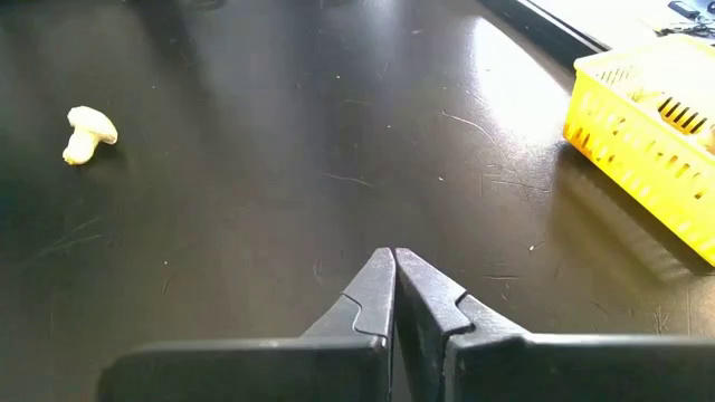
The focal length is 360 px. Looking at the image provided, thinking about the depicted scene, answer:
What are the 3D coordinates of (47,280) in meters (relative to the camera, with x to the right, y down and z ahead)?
(-0.168, 0.041, 0.189)

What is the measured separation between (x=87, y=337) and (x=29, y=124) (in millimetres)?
191

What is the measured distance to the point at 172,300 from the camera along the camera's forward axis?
0.19m

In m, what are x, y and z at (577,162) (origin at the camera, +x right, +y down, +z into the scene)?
(0.154, -0.029, 0.264)

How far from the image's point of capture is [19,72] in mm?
307

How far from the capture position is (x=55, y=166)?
23.8 centimetres

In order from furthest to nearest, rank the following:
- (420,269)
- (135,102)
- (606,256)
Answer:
(135,102) > (606,256) > (420,269)

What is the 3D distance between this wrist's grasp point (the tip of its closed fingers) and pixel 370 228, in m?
0.11

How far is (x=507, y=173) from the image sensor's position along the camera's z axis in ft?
0.83

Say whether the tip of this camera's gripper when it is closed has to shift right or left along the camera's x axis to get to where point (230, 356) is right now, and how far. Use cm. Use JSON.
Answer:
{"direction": "left", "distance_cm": 2.3}

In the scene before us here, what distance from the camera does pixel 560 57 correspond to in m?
0.36

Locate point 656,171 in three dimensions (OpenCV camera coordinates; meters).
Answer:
(0.175, -0.019, 0.216)

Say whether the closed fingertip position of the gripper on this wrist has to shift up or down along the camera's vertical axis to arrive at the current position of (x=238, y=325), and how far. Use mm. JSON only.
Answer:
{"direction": "down", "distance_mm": 43}

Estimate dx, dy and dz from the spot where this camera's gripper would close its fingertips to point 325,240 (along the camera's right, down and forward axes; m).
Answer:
(-0.034, 0.004, 0.103)

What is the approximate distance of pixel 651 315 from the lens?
194 mm

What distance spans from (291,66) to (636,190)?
0.28 meters

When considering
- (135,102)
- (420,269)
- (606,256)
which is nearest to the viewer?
(420,269)

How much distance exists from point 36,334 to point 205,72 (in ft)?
0.75

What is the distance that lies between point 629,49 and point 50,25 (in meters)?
0.52

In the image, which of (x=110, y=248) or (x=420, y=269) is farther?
(x=110, y=248)

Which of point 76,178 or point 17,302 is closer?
point 17,302

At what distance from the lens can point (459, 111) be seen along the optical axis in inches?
11.68

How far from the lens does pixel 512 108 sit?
301 millimetres

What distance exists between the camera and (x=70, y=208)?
218 mm

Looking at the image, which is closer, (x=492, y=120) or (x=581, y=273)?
(x=581, y=273)

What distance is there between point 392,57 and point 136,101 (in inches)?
8.80

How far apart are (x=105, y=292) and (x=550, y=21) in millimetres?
436
